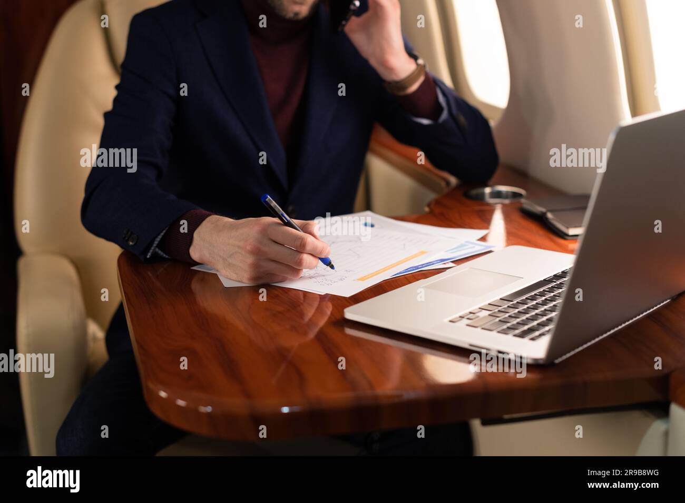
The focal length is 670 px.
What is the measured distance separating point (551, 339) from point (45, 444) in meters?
0.89

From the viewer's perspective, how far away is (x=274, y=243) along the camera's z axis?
0.81 meters

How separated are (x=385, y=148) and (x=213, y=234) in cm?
91

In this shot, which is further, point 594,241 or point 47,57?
point 47,57

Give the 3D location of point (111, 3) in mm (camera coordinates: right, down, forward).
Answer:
(-481, -516, 1399)

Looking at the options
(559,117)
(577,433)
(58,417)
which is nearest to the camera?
(577,433)

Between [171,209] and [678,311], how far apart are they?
651 millimetres

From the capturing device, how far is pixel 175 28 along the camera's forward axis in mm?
1235

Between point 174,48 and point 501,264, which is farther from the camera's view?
point 174,48

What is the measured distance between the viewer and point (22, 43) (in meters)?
1.89

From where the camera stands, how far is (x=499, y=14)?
4.72ft

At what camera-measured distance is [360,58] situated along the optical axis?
1.37 m

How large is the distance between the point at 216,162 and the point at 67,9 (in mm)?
978

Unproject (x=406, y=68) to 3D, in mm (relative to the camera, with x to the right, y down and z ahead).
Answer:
(121, -347, 1271)

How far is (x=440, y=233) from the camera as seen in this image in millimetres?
1004

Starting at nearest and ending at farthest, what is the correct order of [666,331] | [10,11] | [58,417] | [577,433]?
[666,331], [577,433], [58,417], [10,11]

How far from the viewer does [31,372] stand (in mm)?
1080

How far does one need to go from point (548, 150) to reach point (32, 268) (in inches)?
40.7

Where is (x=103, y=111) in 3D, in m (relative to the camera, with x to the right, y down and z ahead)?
(-0.49, -0.29, 1.39)

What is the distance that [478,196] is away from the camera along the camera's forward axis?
1.26 metres

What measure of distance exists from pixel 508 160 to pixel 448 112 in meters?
0.29

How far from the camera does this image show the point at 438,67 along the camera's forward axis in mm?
1790

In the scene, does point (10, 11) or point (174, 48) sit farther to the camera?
point (10, 11)
